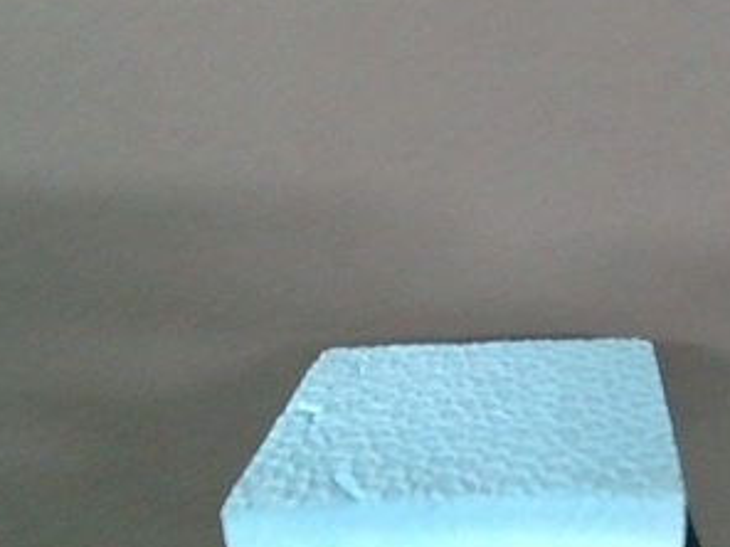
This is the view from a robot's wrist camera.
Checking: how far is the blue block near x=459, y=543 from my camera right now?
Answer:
0.122 meters
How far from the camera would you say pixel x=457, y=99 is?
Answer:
0.175 meters
